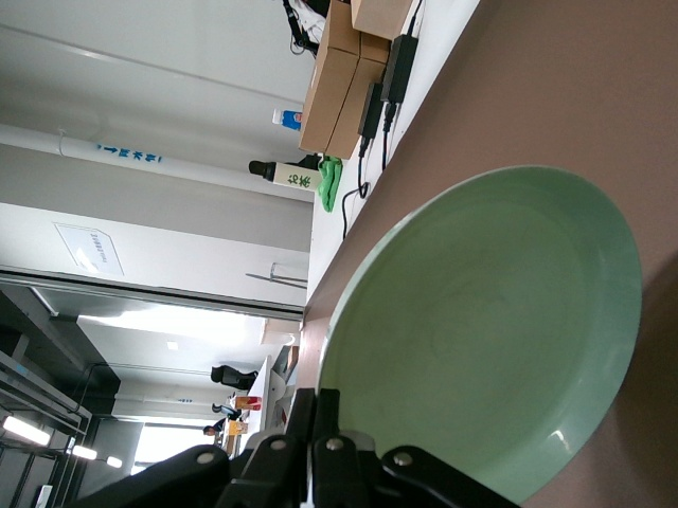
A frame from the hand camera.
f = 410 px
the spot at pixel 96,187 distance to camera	2.72 metres
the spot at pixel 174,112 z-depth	2.58 metres
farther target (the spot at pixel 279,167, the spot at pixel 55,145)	the spot at pixel 55,145
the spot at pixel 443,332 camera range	0.17 metres
